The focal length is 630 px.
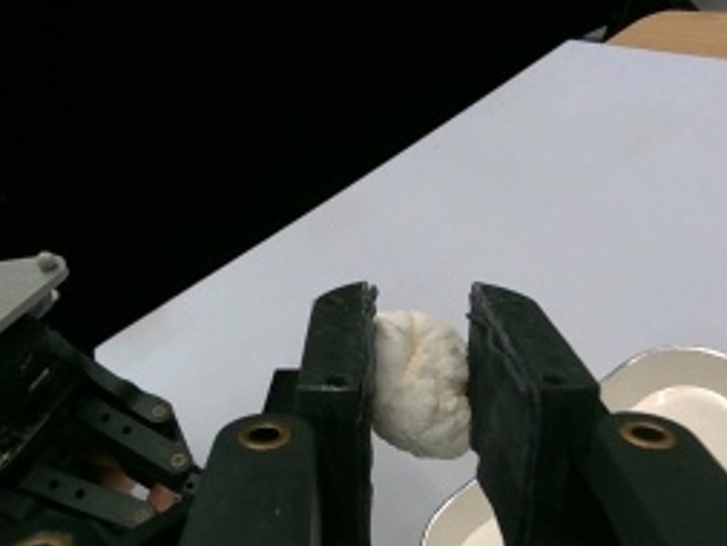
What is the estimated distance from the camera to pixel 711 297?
0.959 feet

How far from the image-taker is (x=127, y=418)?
0.229 meters

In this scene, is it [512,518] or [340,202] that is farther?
[340,202]

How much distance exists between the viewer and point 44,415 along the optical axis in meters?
0.222

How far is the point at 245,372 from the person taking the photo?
0.405 m

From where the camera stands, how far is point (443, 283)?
15.29 inches

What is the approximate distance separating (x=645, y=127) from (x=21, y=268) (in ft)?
1.274

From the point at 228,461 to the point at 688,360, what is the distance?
9.46 inches

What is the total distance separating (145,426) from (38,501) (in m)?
0.041

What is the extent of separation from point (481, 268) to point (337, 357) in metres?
0.314

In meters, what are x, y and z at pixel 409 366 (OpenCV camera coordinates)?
(0.007, 0.013, 0.089)

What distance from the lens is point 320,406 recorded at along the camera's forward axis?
7.2 centimetres

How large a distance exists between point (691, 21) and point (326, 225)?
36.4 centimetres

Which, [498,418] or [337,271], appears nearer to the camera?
[498,418]

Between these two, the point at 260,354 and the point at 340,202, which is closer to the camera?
the point at 260,354

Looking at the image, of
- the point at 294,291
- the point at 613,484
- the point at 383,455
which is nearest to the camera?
the point at 613,484

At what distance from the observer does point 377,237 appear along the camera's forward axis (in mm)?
464

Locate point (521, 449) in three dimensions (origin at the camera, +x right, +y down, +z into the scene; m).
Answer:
(0.019, 0.021, 0.073)

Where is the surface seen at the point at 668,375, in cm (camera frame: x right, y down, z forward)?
(12.8, 4.3, 25.9)

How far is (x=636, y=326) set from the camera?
0.978ft

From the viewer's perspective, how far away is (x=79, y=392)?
0.233m

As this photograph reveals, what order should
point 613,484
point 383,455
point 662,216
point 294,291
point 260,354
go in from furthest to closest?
point 294,291 > point 260,354 > point 662,216 > point 383,455 > point 613,484

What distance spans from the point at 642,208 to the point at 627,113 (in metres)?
0.118
